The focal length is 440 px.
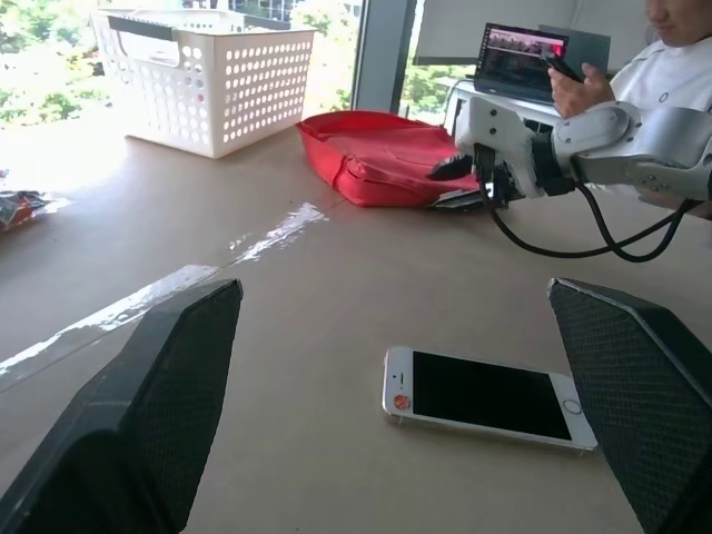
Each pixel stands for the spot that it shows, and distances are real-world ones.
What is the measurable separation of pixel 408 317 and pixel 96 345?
20.9 cm

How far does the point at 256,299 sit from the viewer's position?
32.7 centimetres

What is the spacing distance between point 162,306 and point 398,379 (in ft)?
0.684

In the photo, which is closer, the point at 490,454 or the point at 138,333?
the point at 138,333

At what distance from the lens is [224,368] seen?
0.300 ft

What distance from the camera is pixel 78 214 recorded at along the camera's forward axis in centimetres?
40.0

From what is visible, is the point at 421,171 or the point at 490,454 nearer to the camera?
the point at 490,454

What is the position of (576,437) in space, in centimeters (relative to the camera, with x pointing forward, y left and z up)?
(24.6, -12.5, -9.6)

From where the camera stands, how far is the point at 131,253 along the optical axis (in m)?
0.357

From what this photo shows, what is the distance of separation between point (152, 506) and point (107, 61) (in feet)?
1.974

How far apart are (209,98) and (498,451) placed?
0.460 m

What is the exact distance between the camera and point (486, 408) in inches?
10.17

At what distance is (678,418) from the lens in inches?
2.49

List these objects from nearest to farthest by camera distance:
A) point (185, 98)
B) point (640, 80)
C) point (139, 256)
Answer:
point (139, 256)
point (185, 98)
point (640, 80)

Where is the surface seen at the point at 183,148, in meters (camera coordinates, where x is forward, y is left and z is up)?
(0.553, 0.219, 0.153)

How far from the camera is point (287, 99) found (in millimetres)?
653

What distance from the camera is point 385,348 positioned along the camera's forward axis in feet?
0.964

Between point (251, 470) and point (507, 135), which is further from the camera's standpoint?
point (507, 135)

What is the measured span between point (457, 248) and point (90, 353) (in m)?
0.320

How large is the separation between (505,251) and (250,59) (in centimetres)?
37.6

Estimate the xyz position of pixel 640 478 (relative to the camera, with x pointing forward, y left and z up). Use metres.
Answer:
(0.070, -0.046, -0.034)

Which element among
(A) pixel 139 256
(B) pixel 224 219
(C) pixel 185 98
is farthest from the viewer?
(C) pixel 185 98

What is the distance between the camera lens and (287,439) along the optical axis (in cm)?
22.6
